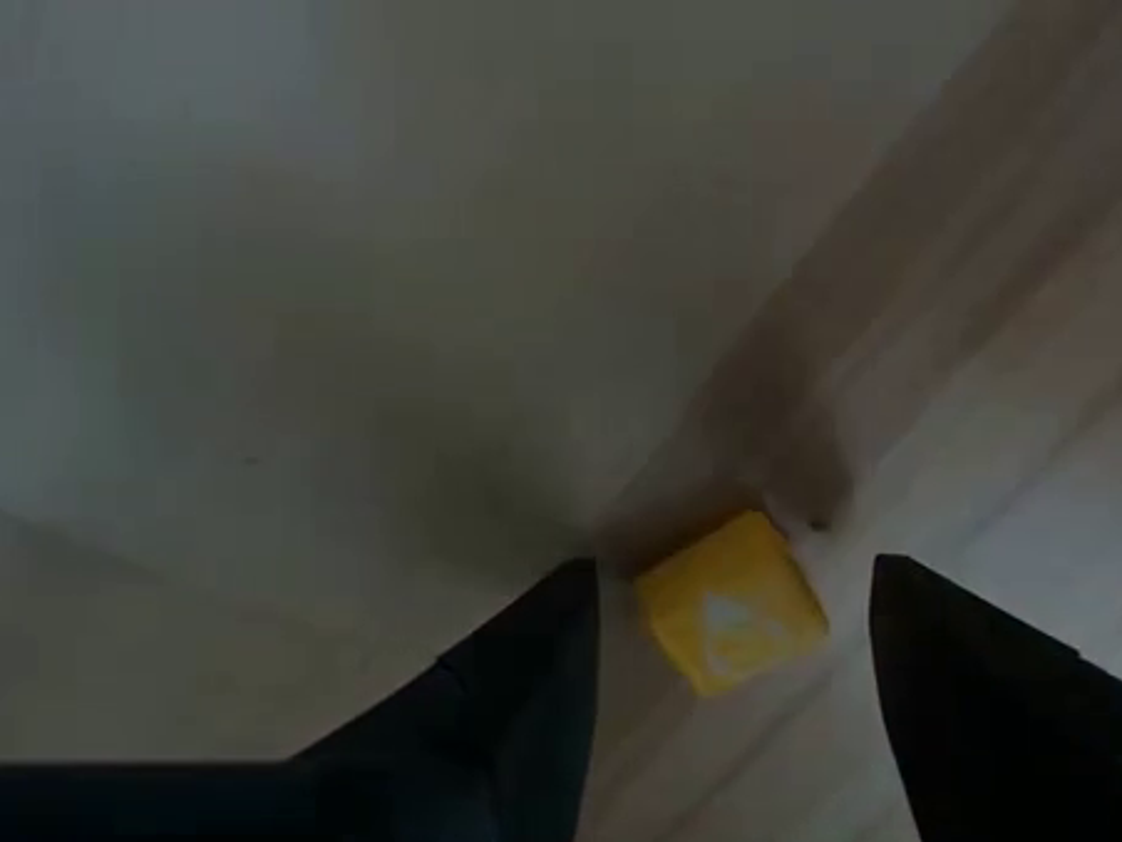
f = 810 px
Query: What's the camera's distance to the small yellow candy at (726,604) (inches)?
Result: 4.1 inches
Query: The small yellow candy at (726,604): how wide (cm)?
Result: 2.2 centimeters
